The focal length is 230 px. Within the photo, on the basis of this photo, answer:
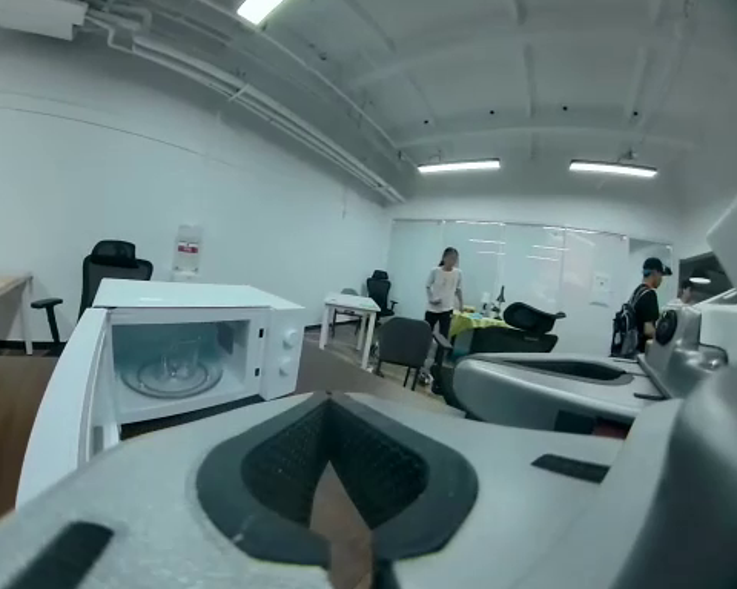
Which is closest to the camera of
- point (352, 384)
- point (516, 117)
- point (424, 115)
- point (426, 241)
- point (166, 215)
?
point (352, 384)

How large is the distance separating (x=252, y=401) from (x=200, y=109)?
2.905 m

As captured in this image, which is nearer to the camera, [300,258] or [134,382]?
[134,382]

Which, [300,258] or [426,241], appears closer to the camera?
[300,258]

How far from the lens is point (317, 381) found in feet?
2.344

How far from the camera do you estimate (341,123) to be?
3.093 meters

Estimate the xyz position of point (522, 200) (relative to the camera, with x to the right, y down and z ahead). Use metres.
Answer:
(2.801, -1.612, 3.691)

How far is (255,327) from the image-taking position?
1.618 feet

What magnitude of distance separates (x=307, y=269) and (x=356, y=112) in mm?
2545

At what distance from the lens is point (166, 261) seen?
1.742 meters

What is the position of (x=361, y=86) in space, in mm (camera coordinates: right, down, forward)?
(21, -2979, 2633)

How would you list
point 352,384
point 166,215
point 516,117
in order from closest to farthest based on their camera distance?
1. point 352,384
2. point 166,215
3. point 516,117

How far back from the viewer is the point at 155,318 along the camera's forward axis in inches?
11.91

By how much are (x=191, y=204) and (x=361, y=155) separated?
2880 millimetres

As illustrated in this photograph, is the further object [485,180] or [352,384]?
[485,180]

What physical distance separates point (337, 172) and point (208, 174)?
219.4cm

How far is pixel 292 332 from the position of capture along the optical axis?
533 mm

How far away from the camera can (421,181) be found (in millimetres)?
4618

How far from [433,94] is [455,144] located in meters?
1.209

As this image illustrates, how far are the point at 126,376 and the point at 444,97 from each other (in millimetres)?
4164

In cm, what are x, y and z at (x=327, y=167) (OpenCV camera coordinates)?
(-60.7, -204.9, 338.5)

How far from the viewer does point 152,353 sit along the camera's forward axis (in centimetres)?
46.2

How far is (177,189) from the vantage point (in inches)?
65.97
